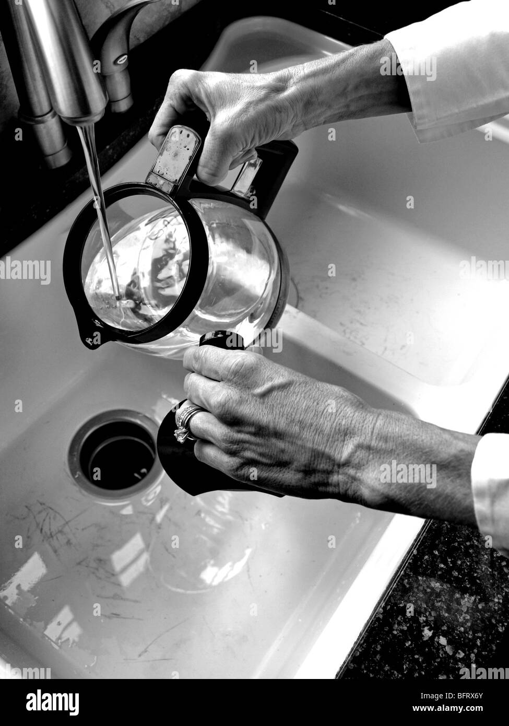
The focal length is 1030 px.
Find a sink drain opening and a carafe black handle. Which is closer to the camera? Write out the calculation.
Sink drain opening: pixel (115, 453), depth ≈ 105.0 cm
Carafe black handle: pixel (248, 175), depth ≈ 90.9 cm
Compare the depths: 90.9 < 105.0
Answer: carafe black handle
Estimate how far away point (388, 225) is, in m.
1.18
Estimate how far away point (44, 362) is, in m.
1.04
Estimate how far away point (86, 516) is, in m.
1.00
